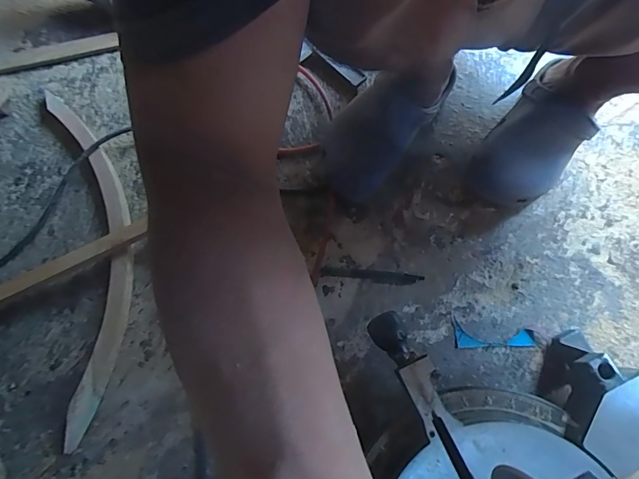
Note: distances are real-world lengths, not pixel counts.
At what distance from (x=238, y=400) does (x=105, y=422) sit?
1.407ft

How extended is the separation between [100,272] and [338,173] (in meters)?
0.345

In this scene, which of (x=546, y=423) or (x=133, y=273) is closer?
(x=546, y=423)

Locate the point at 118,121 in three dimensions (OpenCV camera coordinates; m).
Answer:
(-0.308, -0.181, 0.602)

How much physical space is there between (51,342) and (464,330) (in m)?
0.531

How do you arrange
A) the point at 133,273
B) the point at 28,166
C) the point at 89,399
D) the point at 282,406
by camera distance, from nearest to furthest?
1. the point at 282,406
2. the point at 89,399
3. the point at 133,273
4. the point at 28,166

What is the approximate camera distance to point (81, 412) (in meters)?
0.465

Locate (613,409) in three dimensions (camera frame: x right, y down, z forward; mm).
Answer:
(295, 170, 395)

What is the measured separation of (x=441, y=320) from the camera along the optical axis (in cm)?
51.3

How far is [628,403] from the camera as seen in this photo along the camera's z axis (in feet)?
1.299

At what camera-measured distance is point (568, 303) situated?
0.517 m

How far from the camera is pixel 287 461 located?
12.8 centimetres

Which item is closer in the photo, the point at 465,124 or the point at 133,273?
the point at 133,273

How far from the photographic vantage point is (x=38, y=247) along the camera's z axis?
540mm

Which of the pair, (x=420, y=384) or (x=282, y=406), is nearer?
(x=282, y=406)

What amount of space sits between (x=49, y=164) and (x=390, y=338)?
544 mm

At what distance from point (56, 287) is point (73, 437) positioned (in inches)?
7.39

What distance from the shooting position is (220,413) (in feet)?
0.487

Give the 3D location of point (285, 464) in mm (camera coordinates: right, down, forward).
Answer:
(-11, 73, 127)

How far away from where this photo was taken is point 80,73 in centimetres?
62.8

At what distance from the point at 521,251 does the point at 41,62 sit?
79.3 centimetres

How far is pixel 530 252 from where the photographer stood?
538mm

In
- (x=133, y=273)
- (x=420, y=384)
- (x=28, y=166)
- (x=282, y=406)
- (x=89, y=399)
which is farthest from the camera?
(x=28, y=166)
